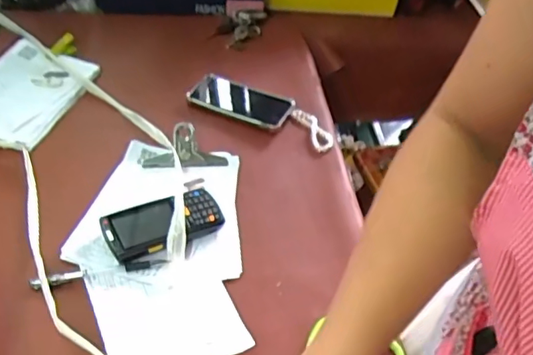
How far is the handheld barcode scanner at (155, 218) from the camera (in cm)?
65.9
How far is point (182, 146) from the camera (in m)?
0.729
